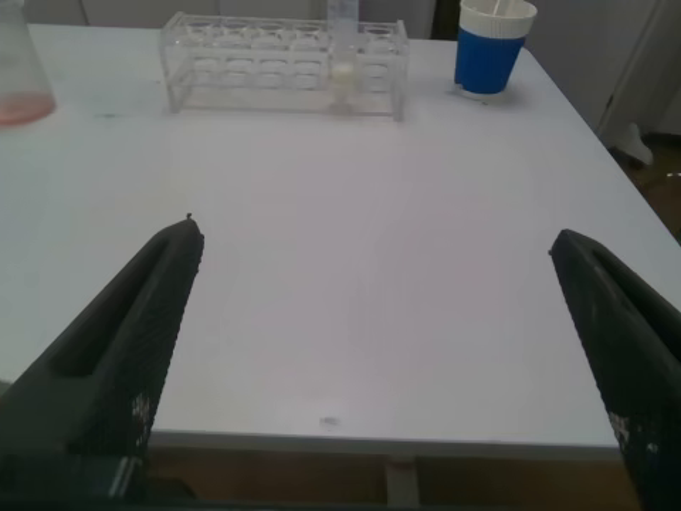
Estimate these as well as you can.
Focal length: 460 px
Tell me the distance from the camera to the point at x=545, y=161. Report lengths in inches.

Estimated at 16.8 inches.

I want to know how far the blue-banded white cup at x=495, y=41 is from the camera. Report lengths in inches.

Its depth is about 18.4 inches.

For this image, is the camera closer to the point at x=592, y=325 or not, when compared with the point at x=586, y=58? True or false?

True

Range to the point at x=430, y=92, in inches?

Around 20.6 inches.

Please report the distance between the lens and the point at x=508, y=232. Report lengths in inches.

13.9 inches.

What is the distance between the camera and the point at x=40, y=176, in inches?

Looks like 15.1 inches.

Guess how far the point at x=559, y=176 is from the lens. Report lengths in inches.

Around 16.1 inches.

